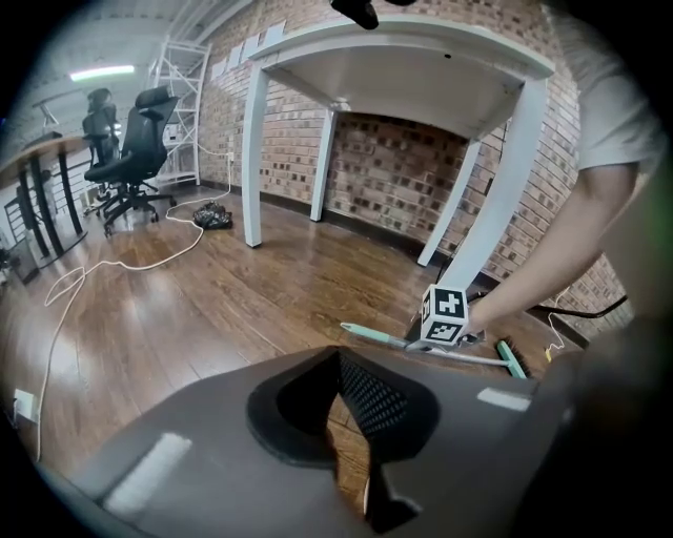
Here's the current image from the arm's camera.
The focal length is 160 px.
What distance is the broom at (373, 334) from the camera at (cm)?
Somewhere near 36.3 cm.
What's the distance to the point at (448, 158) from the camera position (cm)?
Estimated at 59.1 cm.
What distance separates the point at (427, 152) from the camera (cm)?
It's about 62.7 cm away.
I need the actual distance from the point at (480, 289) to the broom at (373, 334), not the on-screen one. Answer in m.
roughly 0.835 m
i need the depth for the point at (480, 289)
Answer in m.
Looks like 0.732 m.
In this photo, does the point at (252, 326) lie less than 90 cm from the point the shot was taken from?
yes
